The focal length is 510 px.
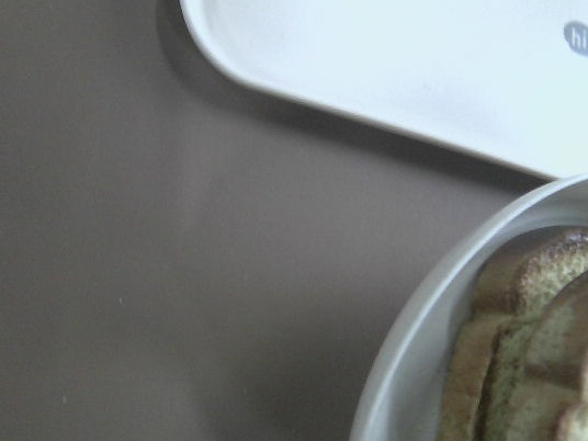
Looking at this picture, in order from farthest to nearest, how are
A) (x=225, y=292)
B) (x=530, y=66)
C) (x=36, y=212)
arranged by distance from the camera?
(x=530, y=66) → (x=225, y=292) → (x=36, y=212)

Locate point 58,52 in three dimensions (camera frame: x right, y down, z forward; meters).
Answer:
(-0.086, -0.062, 0.192)

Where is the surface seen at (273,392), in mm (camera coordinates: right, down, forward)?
(-9, 72, 213)

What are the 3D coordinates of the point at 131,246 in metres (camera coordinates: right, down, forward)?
(-0.062, 0.010, 0.197)

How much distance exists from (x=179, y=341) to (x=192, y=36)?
119mm

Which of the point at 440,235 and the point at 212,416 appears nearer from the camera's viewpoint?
the point at 212,416

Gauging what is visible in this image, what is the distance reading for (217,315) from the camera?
0.678ft

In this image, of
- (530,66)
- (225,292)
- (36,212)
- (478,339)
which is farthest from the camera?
(530,66)

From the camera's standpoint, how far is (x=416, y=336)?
0.159 m

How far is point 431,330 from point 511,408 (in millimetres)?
34

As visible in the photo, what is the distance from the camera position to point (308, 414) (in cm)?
21.7

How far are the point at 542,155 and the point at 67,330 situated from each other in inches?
8.56

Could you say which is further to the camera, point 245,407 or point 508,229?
point 245,407

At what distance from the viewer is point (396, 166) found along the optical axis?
23.2 centimetres

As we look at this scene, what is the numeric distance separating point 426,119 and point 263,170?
7.5cm

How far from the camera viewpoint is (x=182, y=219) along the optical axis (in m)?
0.203

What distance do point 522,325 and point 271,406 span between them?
0.372ft

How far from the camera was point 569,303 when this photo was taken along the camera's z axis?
13.5 cm

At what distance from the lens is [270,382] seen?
0.212 meters

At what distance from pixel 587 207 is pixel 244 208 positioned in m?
0.128

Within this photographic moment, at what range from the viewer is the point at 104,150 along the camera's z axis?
19.4 centimetres

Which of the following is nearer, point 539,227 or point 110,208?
point 539,227

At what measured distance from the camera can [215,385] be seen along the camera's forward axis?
20.5 cm
